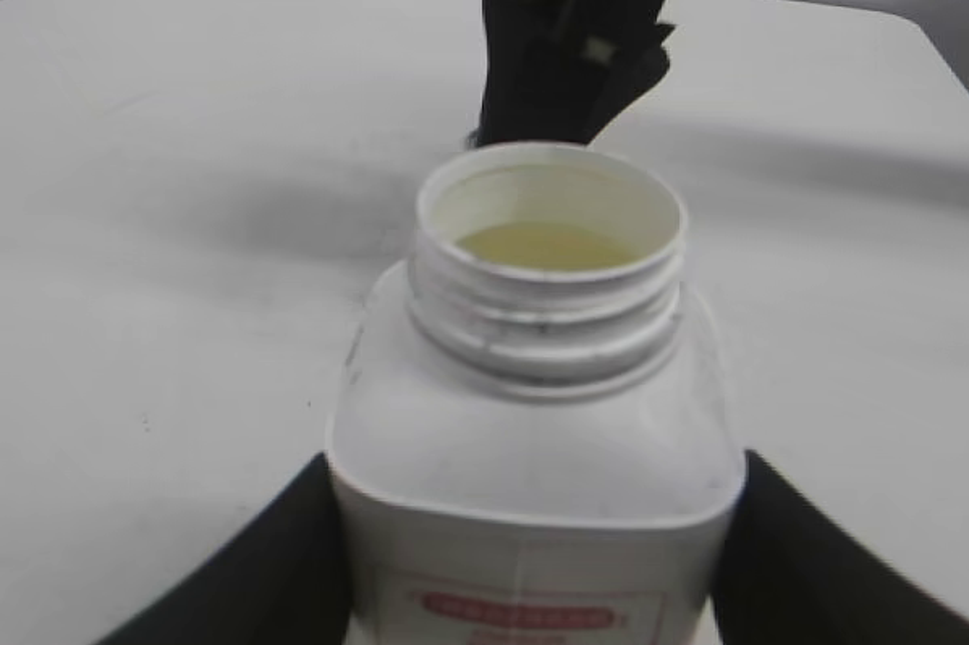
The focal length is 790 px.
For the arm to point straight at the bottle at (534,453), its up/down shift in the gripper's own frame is 0.023 meters up.
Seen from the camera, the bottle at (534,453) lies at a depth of 0.095 meters.
